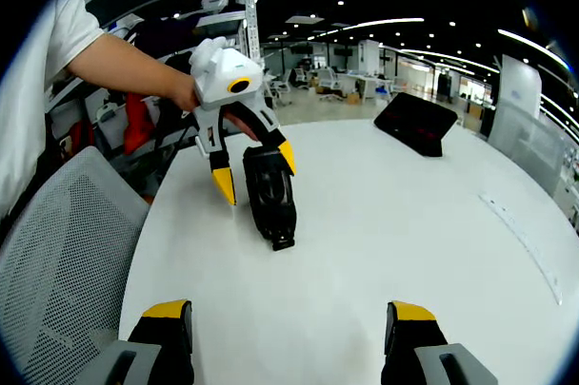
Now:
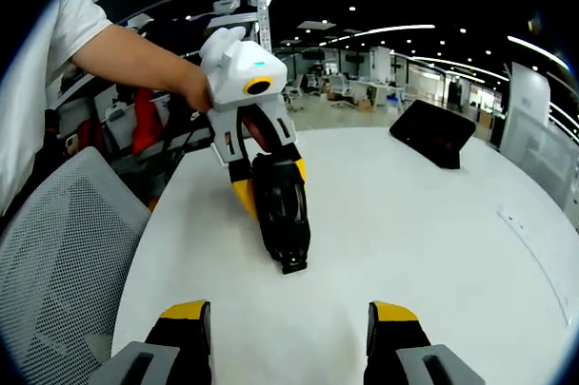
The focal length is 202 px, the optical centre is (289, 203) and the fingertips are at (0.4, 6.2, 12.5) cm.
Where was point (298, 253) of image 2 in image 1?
[286, 231]
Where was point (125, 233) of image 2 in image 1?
[125, 227]
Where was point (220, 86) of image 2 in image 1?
[207, 87]
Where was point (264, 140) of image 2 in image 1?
[252, 133]
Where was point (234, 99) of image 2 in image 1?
[220, 98]
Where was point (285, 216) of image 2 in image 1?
[273, 198]
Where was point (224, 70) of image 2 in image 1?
[210, 74]
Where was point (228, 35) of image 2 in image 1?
[212, 45]
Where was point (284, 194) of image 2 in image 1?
[272, 179]
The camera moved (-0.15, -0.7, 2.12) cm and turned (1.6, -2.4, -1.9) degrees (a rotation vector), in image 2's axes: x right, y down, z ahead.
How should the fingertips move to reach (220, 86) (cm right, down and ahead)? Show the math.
Same point in image 1: (207, 87)
Lens distortion: too large to triangulate
Depth by eye ≈ 14.9 cm
Right of the camera ≈ -6.1 cm
Down from the camera ≈ -10.4 cm
Offset = (right, down, depth) − fingertips = (-6.1, -10.4, 14.9) − (0.4, 6.2, 12.5) = (-6.5, -16.6, 2.4) cm
Between the fingers? no
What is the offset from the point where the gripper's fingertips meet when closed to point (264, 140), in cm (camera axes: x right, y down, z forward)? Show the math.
Same point in image 1: (252, 133)
Lens distortion: small
With the camera's turn undone = (252, 133) rotated by (-1.6, 2.4, 1.9) degrees = (263, 139)
Disparity in x = 263 − 264 = -1 px, too small to triangulate
Depth by eye ≈ 23.9 cm
Right of the camera ≈ -3.1 cm
Down from the camera ≈ -7.9 cm
Offset = (right, down, depth) − fingertips = (-3.1, -7.9, 23.9) − (0.4, 6.2, 12.5) = (-3.5, -14.1, 11.4) cm
Between the fingers? no
